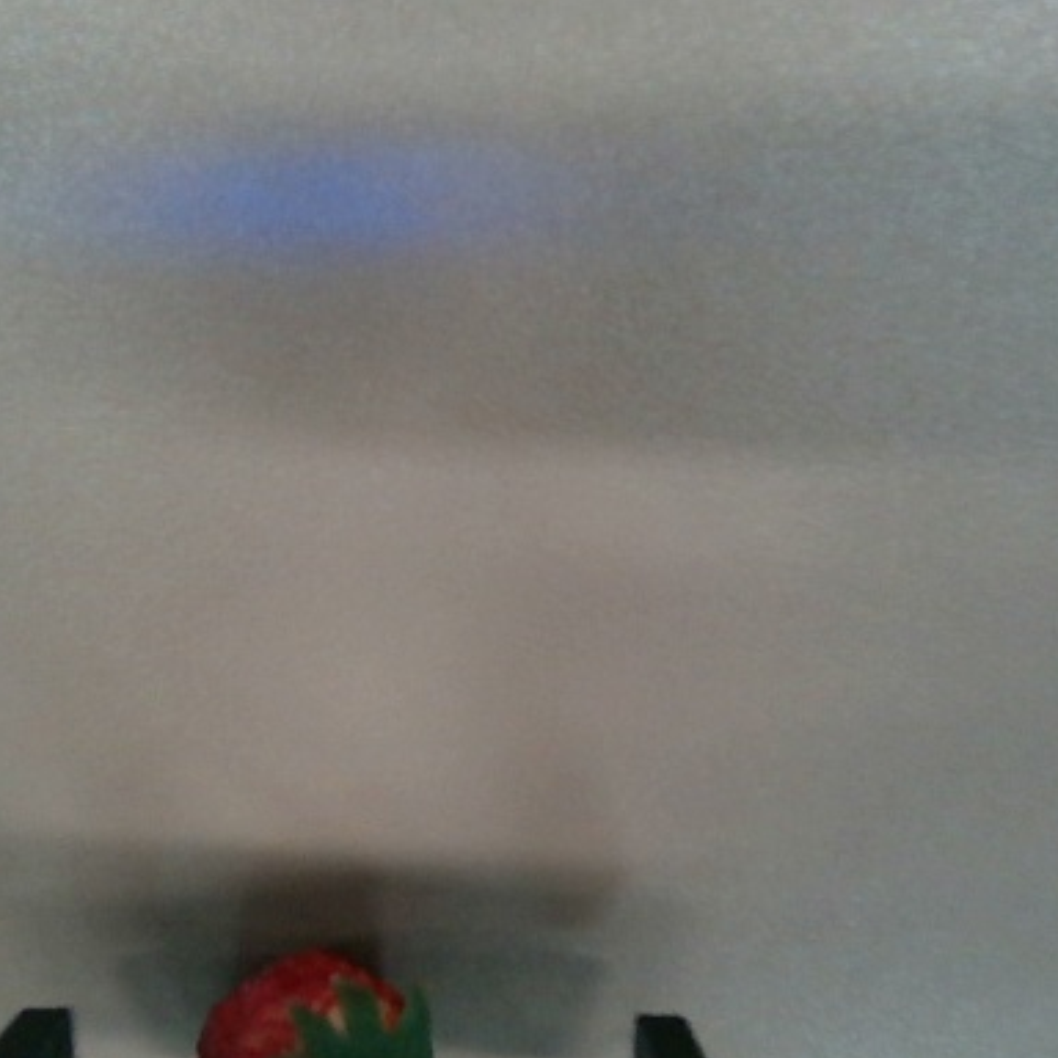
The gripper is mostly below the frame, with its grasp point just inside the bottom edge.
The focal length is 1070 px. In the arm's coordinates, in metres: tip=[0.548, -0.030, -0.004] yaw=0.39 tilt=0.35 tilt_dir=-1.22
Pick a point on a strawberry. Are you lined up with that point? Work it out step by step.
Strawberry: at (312, 1056)
Going straight down, the gripper lands at: (363, 1048)
Gap right in the picture ≈ -0.005 m
Gap up in the picture ≈ 0.020 m
Picture right, in the arm's axes = (cos(yaw), sin(yaw)) = (cos(0.39), sin(0.39)) = (0.925, 0.380)
Picture up, in the arm's axes = (-sin(yaw), cos(yaw)) = (-0.380, 0.925)
Move = gap right · picture right + gap up · picture up = -0.005 · (0.925, 0.380) + 0.020 · (-0.380, 0.925) = (-0.012, 0.017) m
New position = tip + move = (0.548, -0.030) + (-0.012, 0.017) = (0.536, -0.013) m
Distance to move = √((-0.012)² + 0.017²) = 0.021 m
Lined up (within 0.02 m)? 0.021 ≥ 0.02, so no
